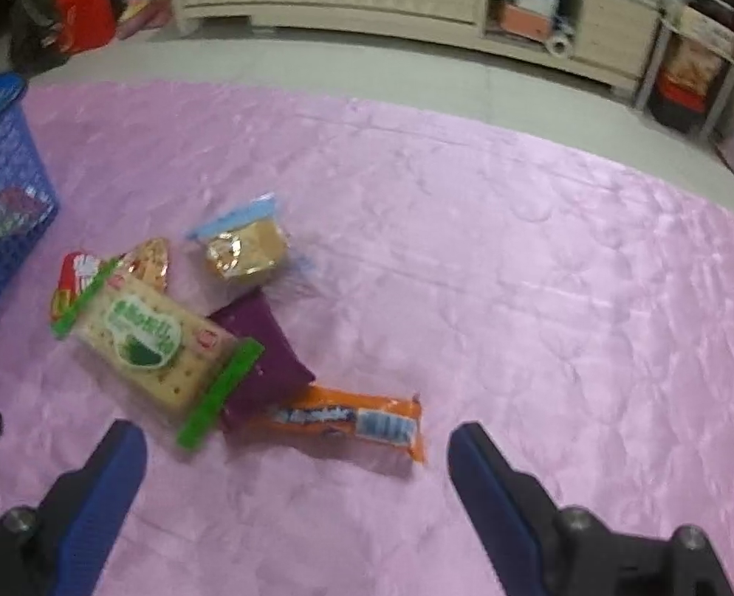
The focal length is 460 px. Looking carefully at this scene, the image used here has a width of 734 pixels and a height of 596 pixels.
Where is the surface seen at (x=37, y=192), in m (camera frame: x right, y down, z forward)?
(-0.253, -0.085, 0.277)

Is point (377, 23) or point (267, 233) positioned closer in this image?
point (267, 233)

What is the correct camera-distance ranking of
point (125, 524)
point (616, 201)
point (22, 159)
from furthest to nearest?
point (616, 201) > point (22, 159) > point (125, 524)

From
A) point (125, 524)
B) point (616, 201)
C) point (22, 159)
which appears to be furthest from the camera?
point (616, 201)

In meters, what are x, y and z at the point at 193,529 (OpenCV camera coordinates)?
(-0.080, 0.113, 0.187)

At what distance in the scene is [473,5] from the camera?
1.211 metres

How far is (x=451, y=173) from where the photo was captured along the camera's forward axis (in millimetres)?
338

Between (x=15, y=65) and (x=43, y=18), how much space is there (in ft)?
0.855

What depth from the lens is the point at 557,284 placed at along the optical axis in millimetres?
283

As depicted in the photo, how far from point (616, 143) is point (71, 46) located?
211.1 cm

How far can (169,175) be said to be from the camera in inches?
12.94

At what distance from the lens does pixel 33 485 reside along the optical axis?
18.5cm

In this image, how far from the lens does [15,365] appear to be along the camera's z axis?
226 millimetres

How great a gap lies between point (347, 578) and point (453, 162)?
0.299 meters

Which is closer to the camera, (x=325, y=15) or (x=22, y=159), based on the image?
(x=22, y=159)

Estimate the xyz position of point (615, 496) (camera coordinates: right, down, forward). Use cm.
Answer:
(14.1, 10.5, 20.4)

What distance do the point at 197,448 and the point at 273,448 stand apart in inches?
1.57

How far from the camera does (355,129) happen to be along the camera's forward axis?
0.367 metres

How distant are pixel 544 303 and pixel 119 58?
1.808 m

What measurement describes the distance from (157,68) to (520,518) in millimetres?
1673

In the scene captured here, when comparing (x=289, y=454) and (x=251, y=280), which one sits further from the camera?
(x=251, y=280)

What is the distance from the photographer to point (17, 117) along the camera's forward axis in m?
0.226

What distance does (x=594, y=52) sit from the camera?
122.0 cm
